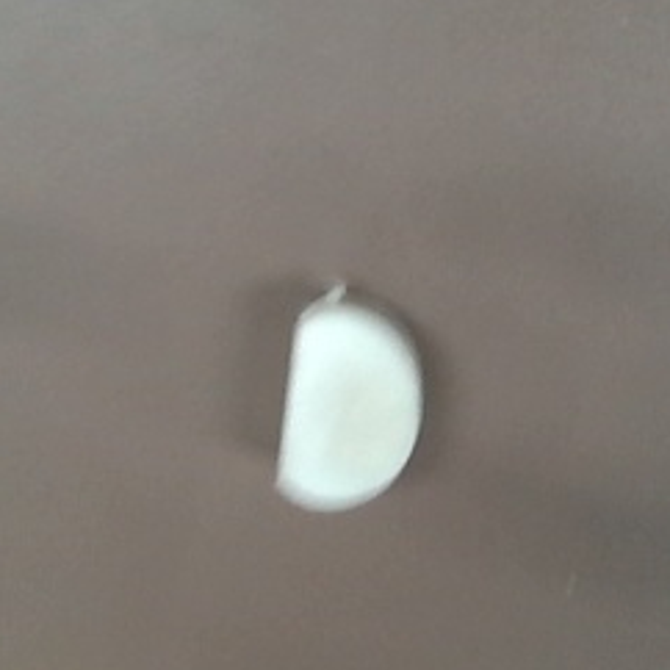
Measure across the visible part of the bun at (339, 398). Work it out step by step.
Physical span: about 4.2 cm
Edge pixels: (286, 392), (424, 408)
Span in pixels = sqrt((424 - 286)^2 + (408 - 392)^2) = 139 px
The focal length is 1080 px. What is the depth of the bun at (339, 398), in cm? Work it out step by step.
Depth = focal length * physical span / span in pixels = 1080 * 4.2 / 139 = 32.6 cm
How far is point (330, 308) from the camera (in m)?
0.350
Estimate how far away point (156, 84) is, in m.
0.335
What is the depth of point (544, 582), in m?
0.375
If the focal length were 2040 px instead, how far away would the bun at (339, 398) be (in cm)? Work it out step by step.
Depth = focal length * physical span / span in pixels = 2040 * 4.2 / 139 = 61.6 cm
